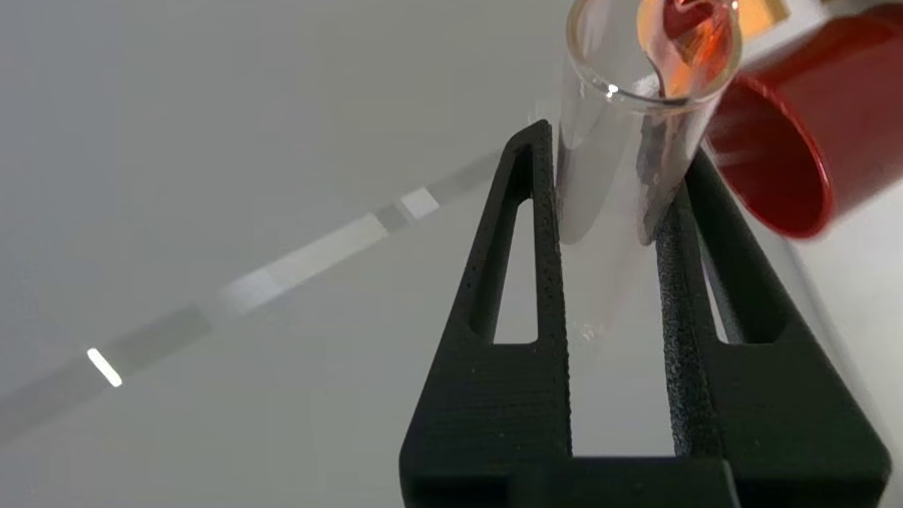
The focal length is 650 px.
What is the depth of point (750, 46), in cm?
40.2
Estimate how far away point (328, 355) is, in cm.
40.8
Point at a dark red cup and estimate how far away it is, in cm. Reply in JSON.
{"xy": [839, 112], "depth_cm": 24.8}
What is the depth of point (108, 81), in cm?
38.1
